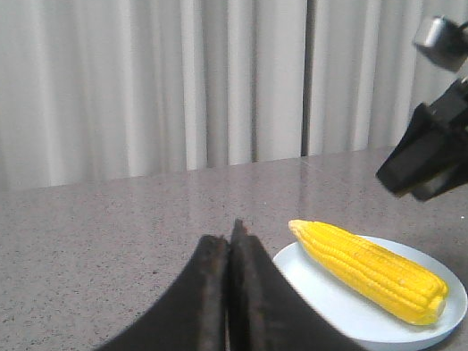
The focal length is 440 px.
Is the corn's width under 3.3 cm? Reply YES or NO.

NO

length the corn please

18.0 cm

